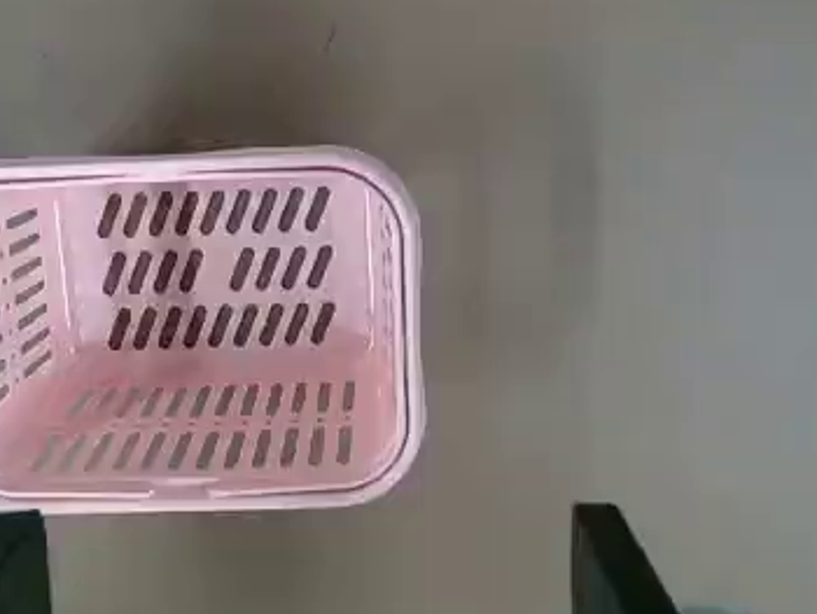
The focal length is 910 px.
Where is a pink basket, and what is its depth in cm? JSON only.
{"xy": [159, 332], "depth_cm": 64.3}
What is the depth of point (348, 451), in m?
0.528
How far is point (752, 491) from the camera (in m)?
0.649
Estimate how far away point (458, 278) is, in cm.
63.0
